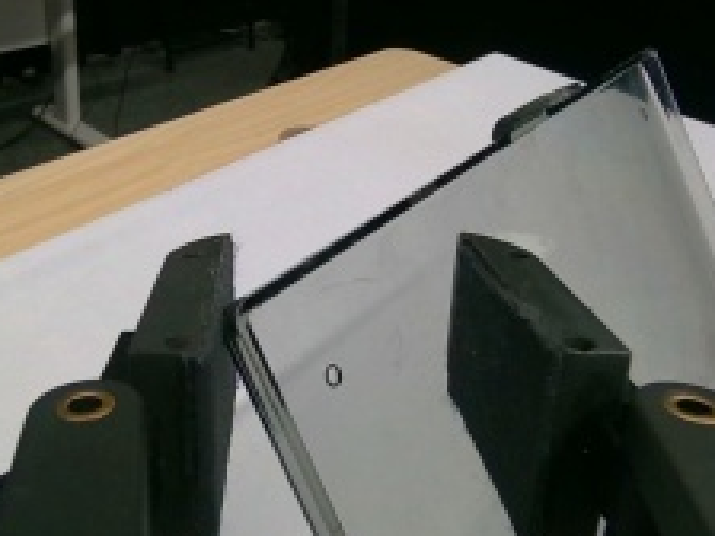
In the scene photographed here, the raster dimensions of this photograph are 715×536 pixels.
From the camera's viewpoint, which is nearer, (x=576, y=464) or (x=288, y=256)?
(x=576, y=464)

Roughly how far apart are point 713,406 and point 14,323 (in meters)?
0.260

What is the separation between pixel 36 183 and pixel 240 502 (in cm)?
25.6

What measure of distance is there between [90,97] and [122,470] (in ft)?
6.967

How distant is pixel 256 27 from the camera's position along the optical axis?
2.591 metres

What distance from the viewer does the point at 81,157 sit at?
41.9cm

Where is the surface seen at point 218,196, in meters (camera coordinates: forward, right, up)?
(0.368, -0.075, 0.039)

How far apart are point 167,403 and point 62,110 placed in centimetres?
188.1

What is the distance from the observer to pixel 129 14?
7.092 feet

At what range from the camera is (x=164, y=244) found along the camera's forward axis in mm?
327

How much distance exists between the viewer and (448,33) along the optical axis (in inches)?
49.64

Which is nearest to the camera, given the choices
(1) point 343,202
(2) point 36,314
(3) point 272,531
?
(3) point 272,531

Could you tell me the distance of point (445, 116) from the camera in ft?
1.658

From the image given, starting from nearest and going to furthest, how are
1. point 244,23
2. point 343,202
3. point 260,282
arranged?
point 260,282, point 343,202, point 244,23

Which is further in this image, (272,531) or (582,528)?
(272,531)

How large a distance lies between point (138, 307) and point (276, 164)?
0.151 m

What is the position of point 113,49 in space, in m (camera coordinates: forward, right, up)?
(2.190, -0.804, 0.720)

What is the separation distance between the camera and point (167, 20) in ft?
7.399

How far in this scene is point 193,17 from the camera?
7.722 feet

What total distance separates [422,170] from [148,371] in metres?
0.372

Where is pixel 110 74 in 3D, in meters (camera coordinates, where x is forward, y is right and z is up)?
(2.127, -0.790, 0.617)

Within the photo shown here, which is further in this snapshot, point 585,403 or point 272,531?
point 272,531

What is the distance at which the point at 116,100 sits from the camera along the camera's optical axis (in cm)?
198.1
